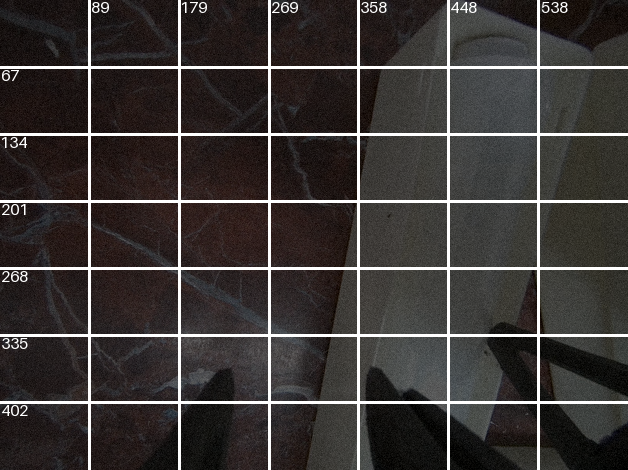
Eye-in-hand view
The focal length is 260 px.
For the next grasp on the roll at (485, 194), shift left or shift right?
Right.
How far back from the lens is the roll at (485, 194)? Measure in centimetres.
Roughly 13.4 cm.
